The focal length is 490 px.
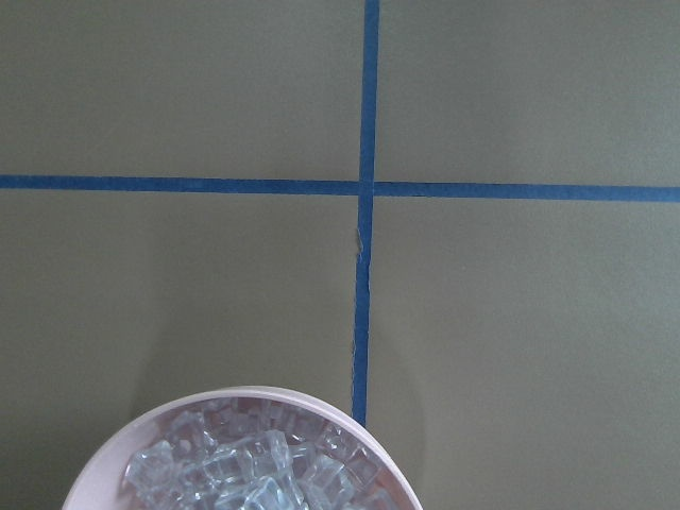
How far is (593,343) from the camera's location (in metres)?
0.337

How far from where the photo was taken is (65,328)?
1.169 feet

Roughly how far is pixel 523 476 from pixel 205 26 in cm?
38.8

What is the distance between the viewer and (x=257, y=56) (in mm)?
350

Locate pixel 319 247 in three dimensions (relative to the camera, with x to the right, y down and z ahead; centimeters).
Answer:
(-1.6, -0.5, 34.7)

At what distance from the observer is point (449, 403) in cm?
34.2

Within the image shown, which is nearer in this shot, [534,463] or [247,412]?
[247,412]

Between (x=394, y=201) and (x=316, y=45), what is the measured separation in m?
0.124

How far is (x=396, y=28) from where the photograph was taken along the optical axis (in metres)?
0.345

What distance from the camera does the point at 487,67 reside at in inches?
13.44

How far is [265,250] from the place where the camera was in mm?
349

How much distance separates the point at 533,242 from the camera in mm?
339

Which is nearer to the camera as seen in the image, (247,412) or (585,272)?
(247,412)

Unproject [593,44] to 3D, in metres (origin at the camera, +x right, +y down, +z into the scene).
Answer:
(0.174, -0.144, 0.338)

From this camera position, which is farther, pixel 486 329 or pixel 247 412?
pixel 486 329

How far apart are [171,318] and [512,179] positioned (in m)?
0.260

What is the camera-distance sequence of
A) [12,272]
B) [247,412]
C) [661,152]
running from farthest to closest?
[12,272], [661,152], [247,412]

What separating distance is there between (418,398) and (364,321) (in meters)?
0.065

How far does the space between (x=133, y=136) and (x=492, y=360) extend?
0.300m

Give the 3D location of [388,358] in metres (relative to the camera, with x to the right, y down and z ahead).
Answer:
(0.033, 0.074, 0.344)

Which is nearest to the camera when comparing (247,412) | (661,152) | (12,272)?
(247,412)

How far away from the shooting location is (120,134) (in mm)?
355

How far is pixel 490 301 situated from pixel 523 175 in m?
0.090
